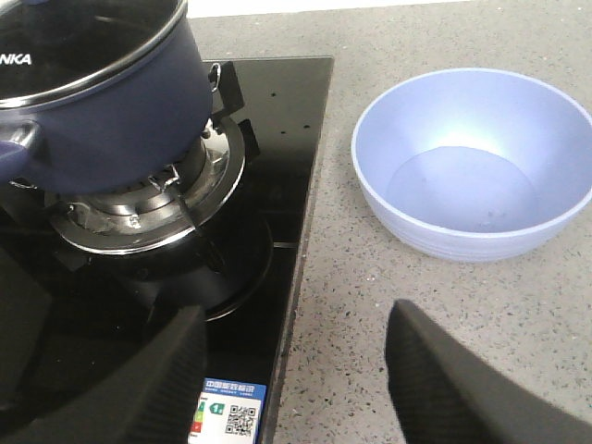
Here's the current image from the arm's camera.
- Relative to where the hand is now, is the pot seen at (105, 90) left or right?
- Left.
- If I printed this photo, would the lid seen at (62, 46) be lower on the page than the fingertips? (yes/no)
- No.
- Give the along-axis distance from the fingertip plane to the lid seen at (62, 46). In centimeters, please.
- 18.9 cm.
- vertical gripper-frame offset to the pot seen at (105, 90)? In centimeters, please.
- Up 4.5 cm.
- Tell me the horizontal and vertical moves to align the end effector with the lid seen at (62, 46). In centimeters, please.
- Left 13.7 cm / up 6.8 cm.
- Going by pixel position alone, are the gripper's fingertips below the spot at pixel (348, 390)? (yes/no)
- No.
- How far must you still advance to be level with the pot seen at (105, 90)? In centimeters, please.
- 16.9 cm.
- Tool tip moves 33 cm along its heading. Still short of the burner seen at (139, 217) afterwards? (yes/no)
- No.
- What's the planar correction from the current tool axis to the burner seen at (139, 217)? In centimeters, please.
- Left 12.7 cm / down 6.3 cm.
